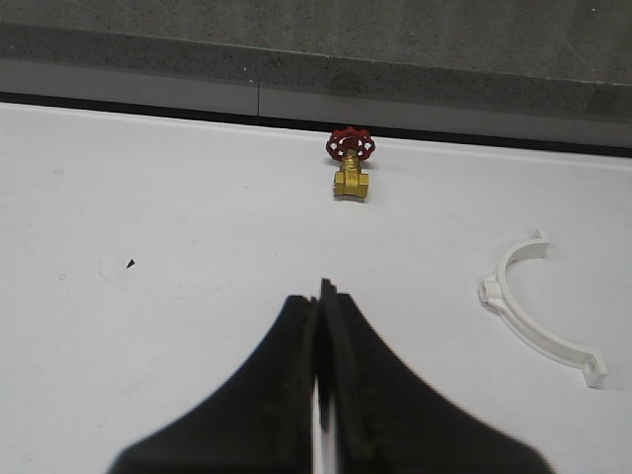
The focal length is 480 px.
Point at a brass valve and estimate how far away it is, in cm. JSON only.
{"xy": [350, 145], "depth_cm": 51.3}
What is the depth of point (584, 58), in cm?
56.2
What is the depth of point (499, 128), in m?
0.579
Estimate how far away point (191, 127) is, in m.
0.561
